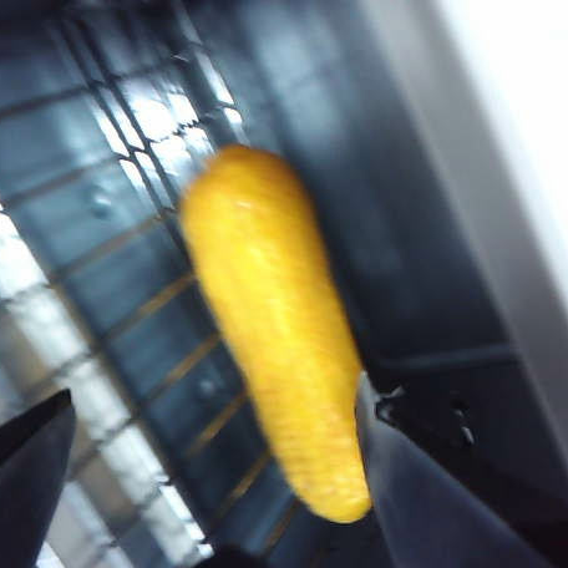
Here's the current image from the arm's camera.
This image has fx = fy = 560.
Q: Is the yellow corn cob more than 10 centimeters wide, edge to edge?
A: Nope
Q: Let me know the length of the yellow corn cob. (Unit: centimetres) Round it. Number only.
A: 14
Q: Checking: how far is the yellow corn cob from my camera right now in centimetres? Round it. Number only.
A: 18
